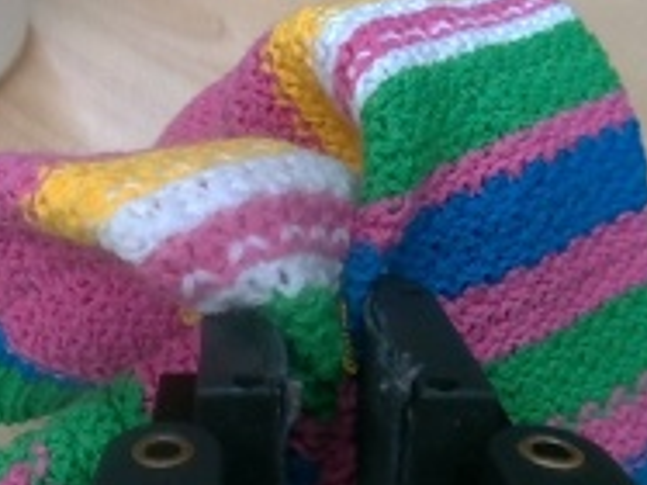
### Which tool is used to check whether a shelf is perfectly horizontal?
A spirit level

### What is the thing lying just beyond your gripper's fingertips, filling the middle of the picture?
A striped knitted cloth

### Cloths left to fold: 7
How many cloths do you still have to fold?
7 cloths

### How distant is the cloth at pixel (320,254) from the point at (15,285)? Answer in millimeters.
60

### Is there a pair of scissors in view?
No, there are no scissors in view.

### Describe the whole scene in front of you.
A colourful striped knitted cloth is bunched up on a pale wood surface, with stripes of pink, green, blue, white and yellow. The black fingers of your gripper are at the bottom, right up against the fabric. Part of a whitish object shows in the top left corner.

